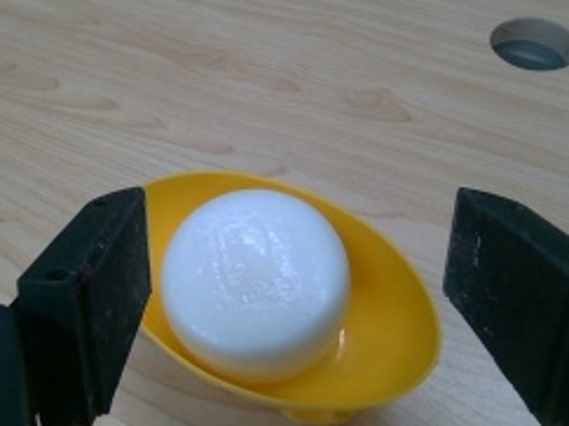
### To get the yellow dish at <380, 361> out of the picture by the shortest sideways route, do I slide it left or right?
Right.

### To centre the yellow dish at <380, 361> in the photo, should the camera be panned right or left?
Right.

